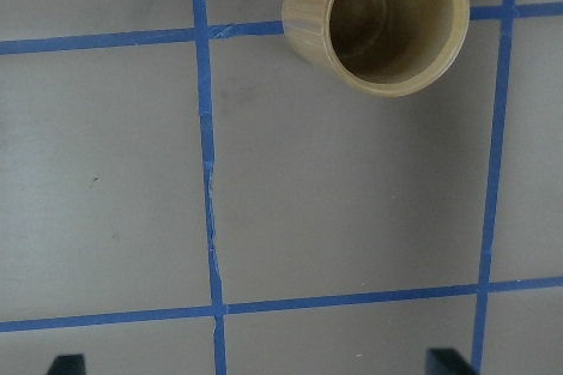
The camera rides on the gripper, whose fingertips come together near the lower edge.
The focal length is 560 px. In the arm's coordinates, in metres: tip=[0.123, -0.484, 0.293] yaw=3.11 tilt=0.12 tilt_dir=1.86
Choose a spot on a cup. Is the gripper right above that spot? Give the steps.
Cup: at (377, 14)
Spot straight below the gripper: (211, 151)
Offset right in the picture ≈ 0.124 m
Offset up in the picture ≈ 0.103 m
Picture right, in the arm's axes = (cos(yaw), sin(yaw)) = (cos(3.11), sin(3.11)) = (-1.000, 0.032)
Picture up, in the arm's axes = (-sin(yaw), cos(yaw)) = (-0.032, -1.000)
Move = offset right × picture right + offset up × picture up = 0.124 × (-1.000, 0.032) + 0.103 × (-0.032, -1.000) = (-0.127, -0.099) m
Target = tip + move = (0.123, -0.484) + (-0.127, -0.099) = (-0.004, -0.583) m
Distance to move = √((-0.127)² + (-0.099)²) = 0.161 m
Lined up (within 0.02 m)? 0.161 ≥ 0.02, so no
